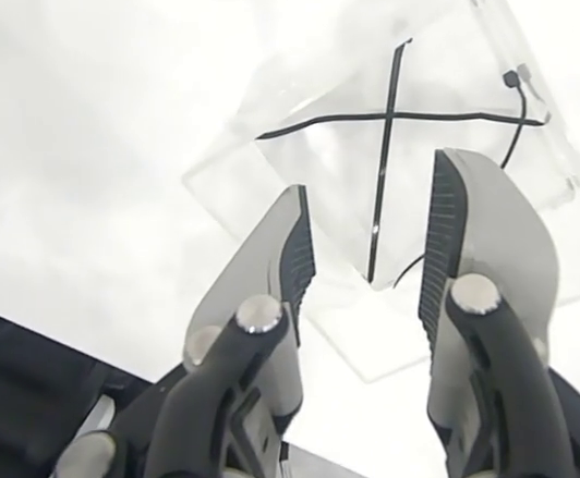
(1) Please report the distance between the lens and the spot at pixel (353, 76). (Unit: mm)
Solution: 152 mm from the camera.
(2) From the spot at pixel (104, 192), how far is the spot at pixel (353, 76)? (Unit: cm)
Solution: About 11 cm apart.
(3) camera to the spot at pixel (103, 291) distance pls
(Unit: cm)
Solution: 23 cm from the camera.
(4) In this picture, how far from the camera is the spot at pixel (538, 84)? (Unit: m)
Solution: Somewhere near 0.14 m.
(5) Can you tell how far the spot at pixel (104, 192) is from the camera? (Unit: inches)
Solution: Its depth is about 8 in.
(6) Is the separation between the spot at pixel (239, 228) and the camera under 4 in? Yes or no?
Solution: No.
